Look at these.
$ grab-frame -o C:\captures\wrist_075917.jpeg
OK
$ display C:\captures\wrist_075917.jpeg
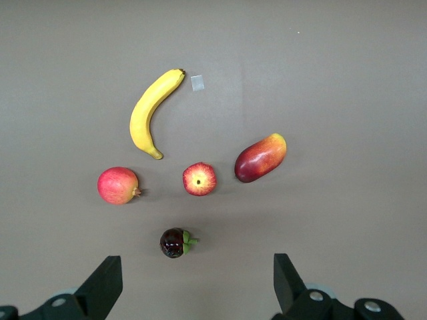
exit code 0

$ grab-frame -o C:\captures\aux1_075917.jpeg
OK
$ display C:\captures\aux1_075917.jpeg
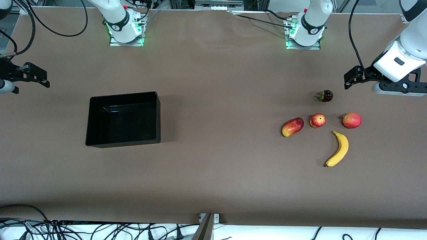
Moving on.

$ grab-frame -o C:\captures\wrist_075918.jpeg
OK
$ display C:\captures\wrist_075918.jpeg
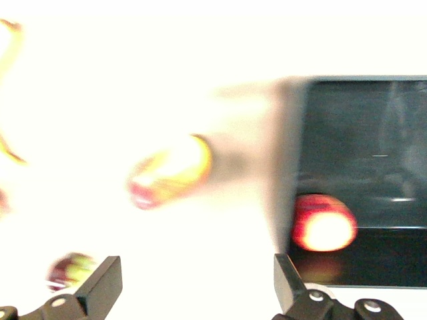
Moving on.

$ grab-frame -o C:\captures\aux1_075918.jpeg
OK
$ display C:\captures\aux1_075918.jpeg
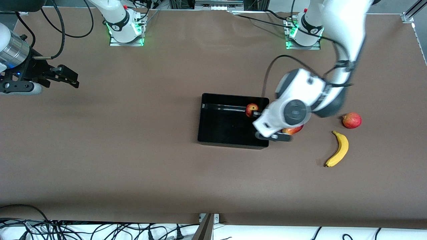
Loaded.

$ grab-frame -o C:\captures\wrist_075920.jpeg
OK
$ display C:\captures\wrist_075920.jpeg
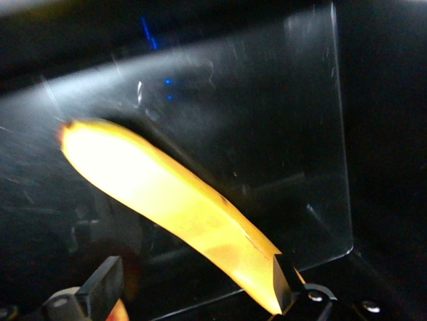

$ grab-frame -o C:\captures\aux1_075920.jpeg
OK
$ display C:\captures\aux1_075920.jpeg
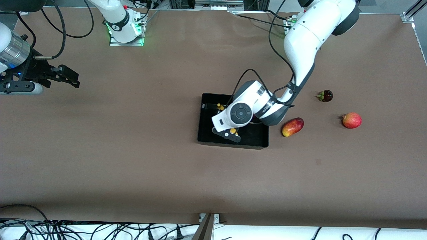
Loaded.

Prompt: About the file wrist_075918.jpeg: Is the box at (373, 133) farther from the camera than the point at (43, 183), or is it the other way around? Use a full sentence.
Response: From the camera's viewpoint, the farther of the box at (373, 133) and the point at (43, 183) is the point at (43, 183).

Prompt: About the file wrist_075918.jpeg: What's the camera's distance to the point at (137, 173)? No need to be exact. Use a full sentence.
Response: The picture puts the point at (137, 173) at a depth of 0.31 m.

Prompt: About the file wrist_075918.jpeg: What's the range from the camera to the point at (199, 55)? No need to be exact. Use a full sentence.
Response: The camera is separated from the point at (199, 55) by 0.29 m.

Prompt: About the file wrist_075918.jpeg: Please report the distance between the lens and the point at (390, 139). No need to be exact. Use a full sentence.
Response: The camera sees the point at (390, 139) at a depth of 0.33 m.

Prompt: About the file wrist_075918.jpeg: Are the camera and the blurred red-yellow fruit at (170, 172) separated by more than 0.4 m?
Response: no

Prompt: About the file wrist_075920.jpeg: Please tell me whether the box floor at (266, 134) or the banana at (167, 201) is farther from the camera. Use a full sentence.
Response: Out of the box floor at (266, 134) and the banana at (167, 201), the one further from the camera is the box floor.

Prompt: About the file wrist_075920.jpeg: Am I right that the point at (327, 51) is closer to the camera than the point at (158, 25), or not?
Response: no

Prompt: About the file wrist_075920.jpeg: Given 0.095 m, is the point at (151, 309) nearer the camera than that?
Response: no

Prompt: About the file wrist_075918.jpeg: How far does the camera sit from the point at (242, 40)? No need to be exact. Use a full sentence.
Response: The camera sees the point at (242, 40) at a depth of 0.29 m.

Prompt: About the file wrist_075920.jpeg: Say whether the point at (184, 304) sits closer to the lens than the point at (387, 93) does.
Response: no

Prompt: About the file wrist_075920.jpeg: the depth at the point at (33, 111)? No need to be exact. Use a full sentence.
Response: The picture puts the point at (33, 111) at a depth of 0.16 m.

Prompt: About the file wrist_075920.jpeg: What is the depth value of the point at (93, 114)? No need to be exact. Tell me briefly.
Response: The point at (93, 114) is at a depth of 0.17 m.

